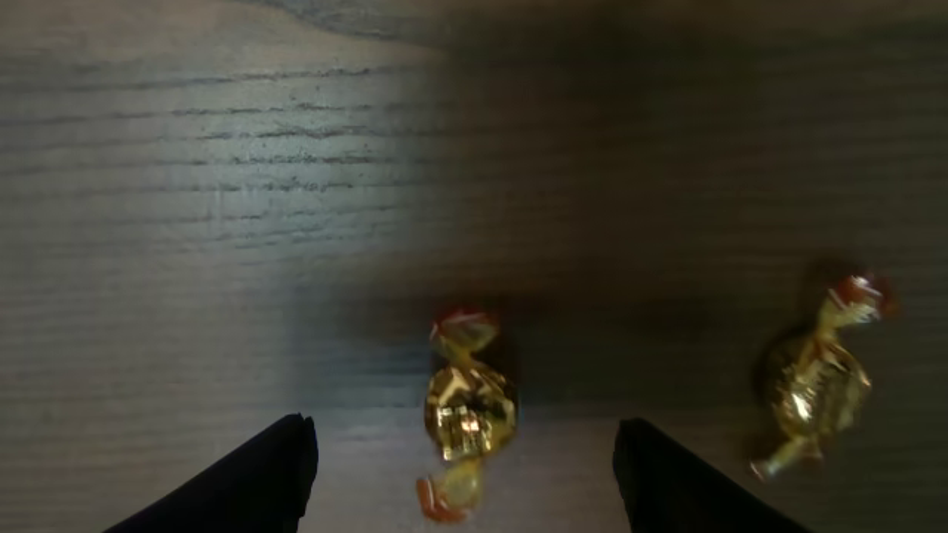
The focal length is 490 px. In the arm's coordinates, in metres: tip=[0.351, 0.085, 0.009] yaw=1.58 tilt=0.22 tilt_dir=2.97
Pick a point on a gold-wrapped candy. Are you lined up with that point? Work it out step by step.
Gold-wrapped candy: pixel (470, 403)
Where the gripper would land: (471, 395)
Offset right in the picture ≈ 0.000 m
Offset up in the picture ≈ -0.001 m
Picture right, in the arm's axes = (cos(yaw), sin(yaw)) = (cos(1.58), sin(1.58)) = (-0.009, 1.000)
Picture up, in the arm's axes = (-sin(yaw), cos(yaw)) = (-1.000, -0.009)
Move = offset right × picture right + offset up × picture up = 0.000 × (-0.009, 1.000) + (-0.001) × (-1.000, -0.009) = (0.001, 0.000) m
Goal = tip + move = (0.351, 0.085) + (0.001, 0.000) = (0.352, 0.085) m
Length of the move = √(0.001² + 0.000²) = 0.001 m
Lined up (within 0.02 m)? 0.001 < 0.02, so yes
